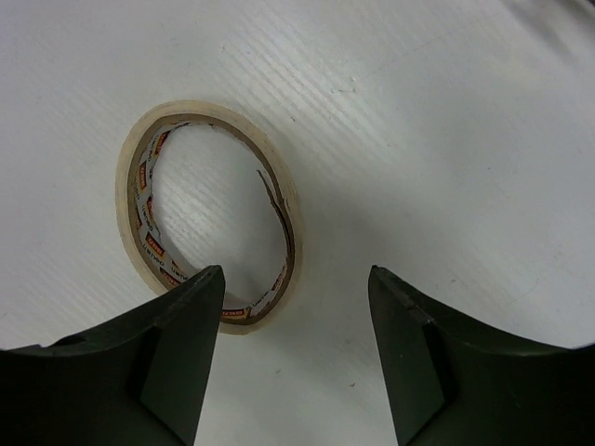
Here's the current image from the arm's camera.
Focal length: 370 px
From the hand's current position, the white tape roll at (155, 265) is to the left.
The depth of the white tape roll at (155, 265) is 16.1 cm.
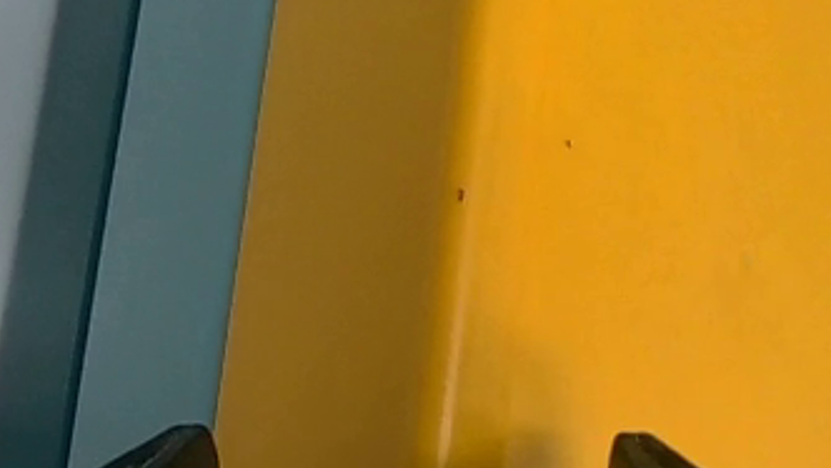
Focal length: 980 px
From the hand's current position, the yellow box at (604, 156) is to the right.
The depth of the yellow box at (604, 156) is 17.2 cm.
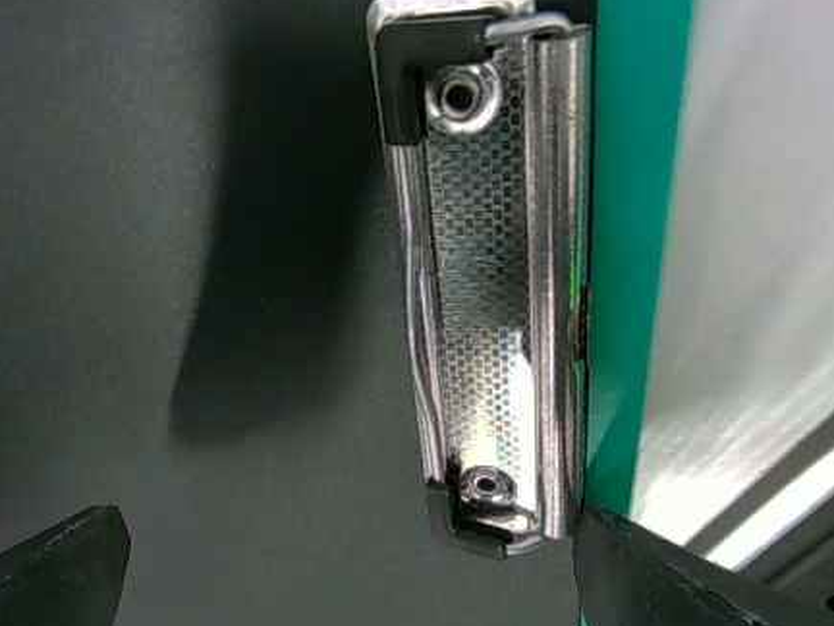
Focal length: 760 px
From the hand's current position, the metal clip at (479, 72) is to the right.
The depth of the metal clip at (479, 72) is 10.1 cm.
